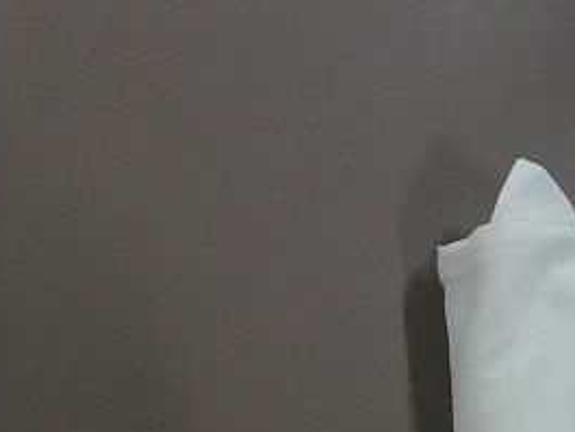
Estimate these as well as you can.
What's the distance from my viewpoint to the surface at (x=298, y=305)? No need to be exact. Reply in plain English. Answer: It's about 298 mm away.
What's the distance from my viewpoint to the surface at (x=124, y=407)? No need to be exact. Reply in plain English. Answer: It's about 279 mm away.
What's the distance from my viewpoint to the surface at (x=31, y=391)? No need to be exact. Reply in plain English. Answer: It's about 277 mm away.
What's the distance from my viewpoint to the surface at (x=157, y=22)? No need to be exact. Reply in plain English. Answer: It's about 327 mm away.
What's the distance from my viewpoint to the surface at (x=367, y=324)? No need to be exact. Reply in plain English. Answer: It's about 299 mm away.
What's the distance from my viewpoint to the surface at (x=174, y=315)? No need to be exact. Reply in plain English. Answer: It's about 291 mm away.
